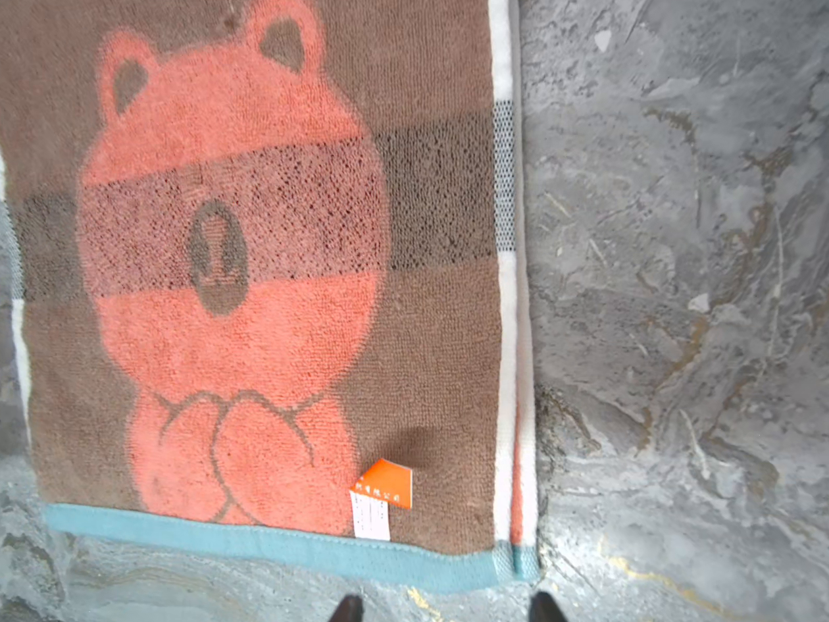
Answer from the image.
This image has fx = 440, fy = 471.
> Suppose the planner mirrors the frame horizontally. Which side, right or left, holds the salmon-brown towel at column 253, row 151?
right
> The salmon-brown towel at column 253, row 151 would fall on which page of a book spread, right or left, if the image is printed as-is?
left
